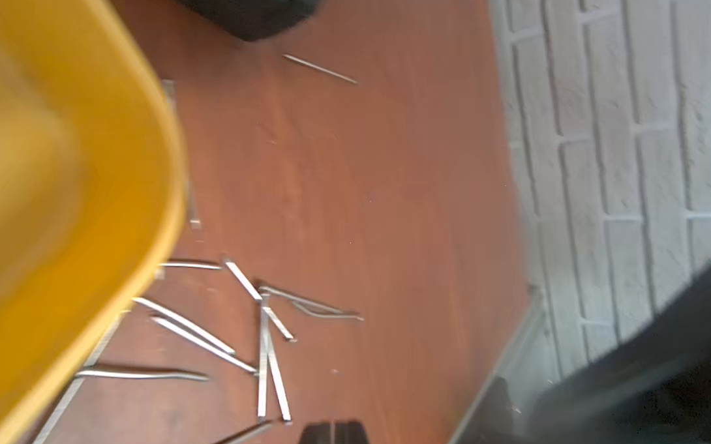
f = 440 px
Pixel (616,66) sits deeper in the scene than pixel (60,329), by four hundred seventeen millimetres.
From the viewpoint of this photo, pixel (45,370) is one hundred twenty-six millimetres away.
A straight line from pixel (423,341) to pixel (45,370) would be three hundred forty-four millimetres long.
